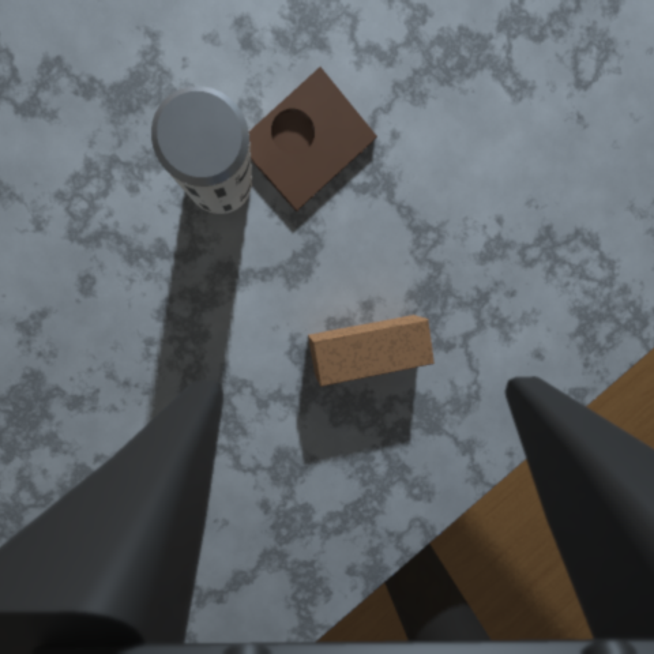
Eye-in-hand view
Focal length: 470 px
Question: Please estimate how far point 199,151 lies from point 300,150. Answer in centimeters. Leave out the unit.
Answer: 15.3

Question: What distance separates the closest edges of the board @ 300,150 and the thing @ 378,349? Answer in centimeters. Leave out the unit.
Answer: 10.5

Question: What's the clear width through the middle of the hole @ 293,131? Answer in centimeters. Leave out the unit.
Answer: 3.6

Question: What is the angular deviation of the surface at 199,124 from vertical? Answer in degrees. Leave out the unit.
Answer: 90

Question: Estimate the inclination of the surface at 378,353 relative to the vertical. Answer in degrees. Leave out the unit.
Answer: 90

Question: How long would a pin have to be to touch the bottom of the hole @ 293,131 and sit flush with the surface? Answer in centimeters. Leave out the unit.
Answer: 0.8

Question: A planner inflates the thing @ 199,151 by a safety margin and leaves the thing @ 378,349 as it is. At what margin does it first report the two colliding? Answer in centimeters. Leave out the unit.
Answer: 12.1

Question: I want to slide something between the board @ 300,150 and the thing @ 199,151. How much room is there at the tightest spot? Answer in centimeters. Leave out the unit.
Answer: 0.4

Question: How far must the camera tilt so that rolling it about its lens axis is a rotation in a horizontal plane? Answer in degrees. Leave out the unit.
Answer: 11

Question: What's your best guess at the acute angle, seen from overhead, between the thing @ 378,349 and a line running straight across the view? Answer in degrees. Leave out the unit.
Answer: 10

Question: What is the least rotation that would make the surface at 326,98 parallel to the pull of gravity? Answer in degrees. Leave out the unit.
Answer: 90

